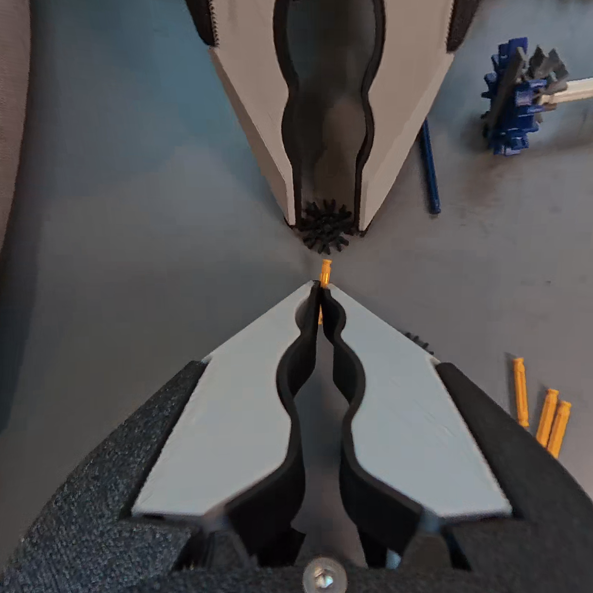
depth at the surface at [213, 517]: 6.1 cm
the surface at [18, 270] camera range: 18.1 cm
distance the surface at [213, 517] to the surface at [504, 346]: 13.0 cm
